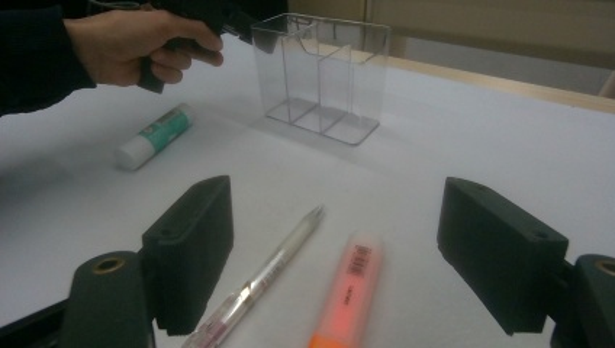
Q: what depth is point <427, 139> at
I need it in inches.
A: about 12.8 in
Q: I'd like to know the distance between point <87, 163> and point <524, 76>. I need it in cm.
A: about 242.1 cm
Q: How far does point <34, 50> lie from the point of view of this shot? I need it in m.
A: about 0.253 m
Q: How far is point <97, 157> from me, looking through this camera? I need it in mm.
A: about 328 mm
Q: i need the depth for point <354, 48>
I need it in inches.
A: about 12.7 in
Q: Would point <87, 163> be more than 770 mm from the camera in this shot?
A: no
